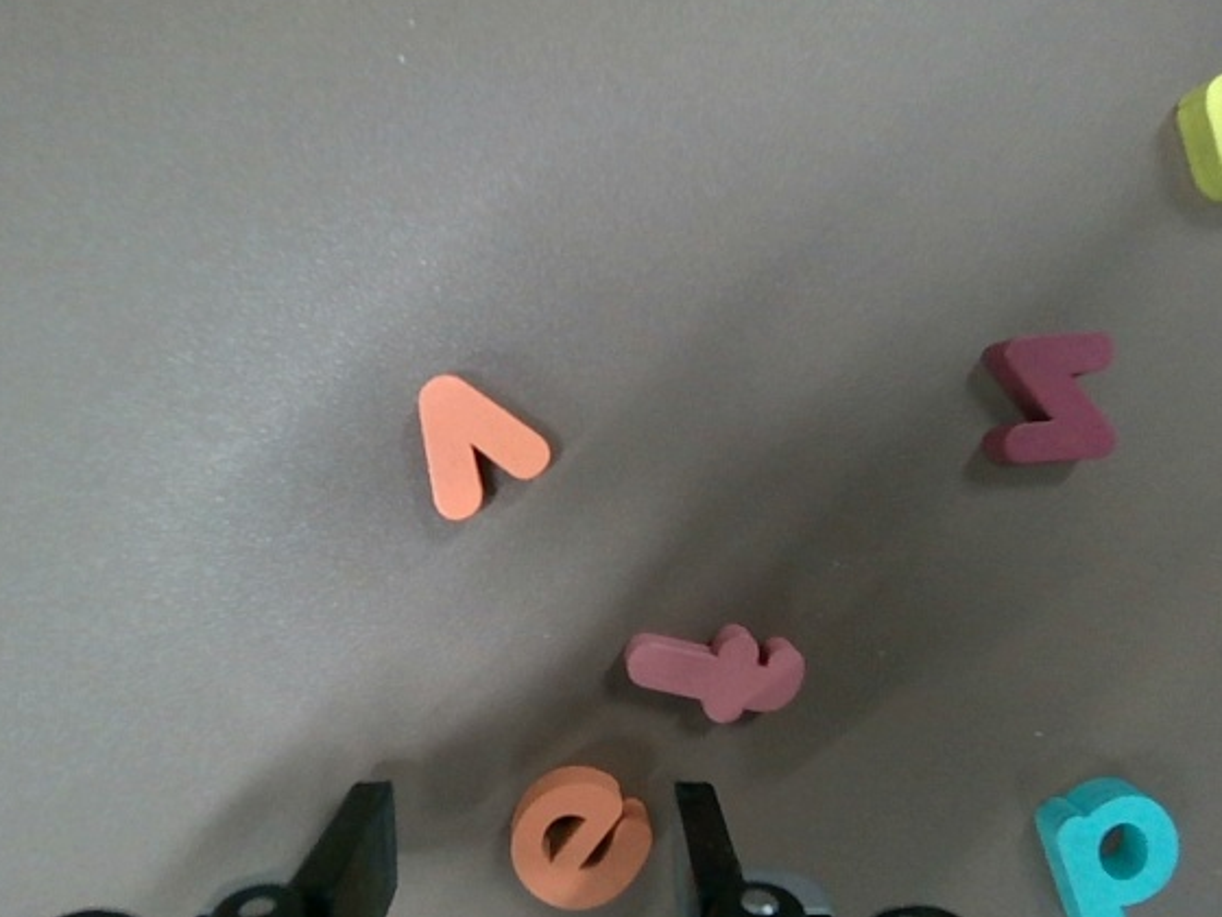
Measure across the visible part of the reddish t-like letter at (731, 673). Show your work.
Physical span ≈ 3.3 cm
Edges: (633, 684), (807, 666)
Apparent span = √((807 − 633)² + (684 − 666)²) = 175 px
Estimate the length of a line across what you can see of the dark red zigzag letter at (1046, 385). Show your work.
Physical span ≈ 2.4 cm
Edges: (1045, 335), (1049, 464)
Apparent span = √((1049 − 1045)² + (464 − 335)²) = 129 px
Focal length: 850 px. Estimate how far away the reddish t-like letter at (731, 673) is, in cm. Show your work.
Depth = focal length × physical span ÷ apparent span = 850 × 3.3 ÷ 175 = 16.0 cm
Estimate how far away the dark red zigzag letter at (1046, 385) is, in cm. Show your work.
Depth = focal length × physical span ÷ apparent span = 850 × 2.4 ÷ 129 = 15.8 cm
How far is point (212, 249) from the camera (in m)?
0.152
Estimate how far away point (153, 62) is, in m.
0.148
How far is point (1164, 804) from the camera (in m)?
0.178
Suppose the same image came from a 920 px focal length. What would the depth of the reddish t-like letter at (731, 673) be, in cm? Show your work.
Depth = focal length × physical span ÷ apparent span = 920 × 3.3 ÷ 175 = 17.3 cm
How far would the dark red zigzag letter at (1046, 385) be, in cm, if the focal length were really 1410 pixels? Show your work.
Depth = focal length × physical span ÷ apparent span = 1410 × 2.4 ÷ 129 = 26.2 cm
